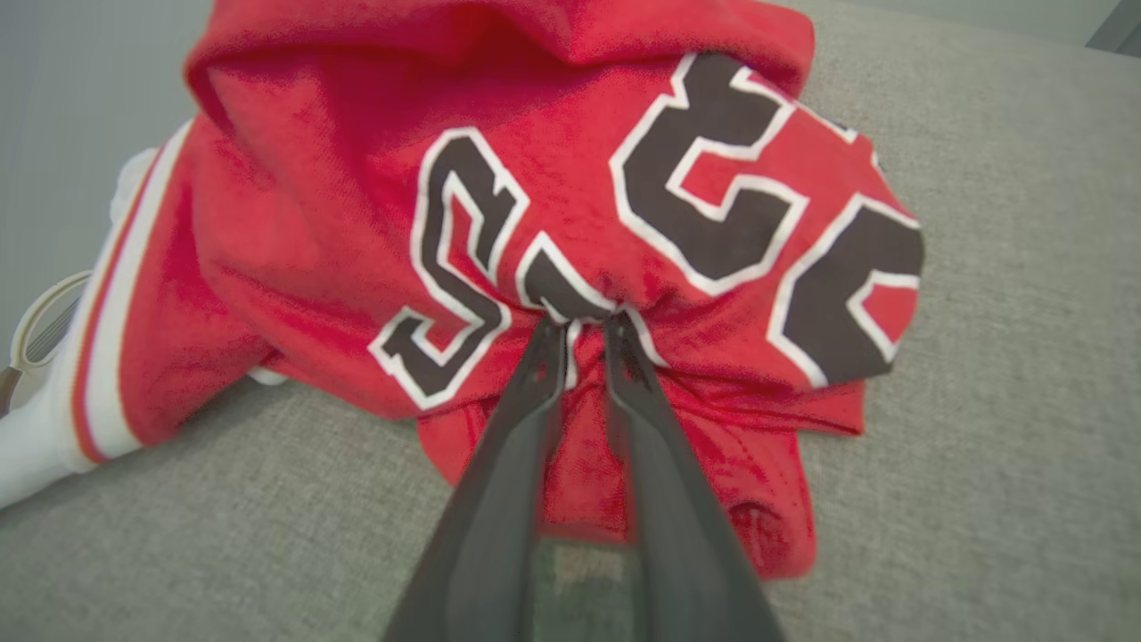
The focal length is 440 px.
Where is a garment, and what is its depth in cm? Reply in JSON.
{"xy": [457, 170], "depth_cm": 9.2}
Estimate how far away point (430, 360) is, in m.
0.098
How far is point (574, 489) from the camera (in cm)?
8.6
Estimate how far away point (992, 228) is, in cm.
12.4
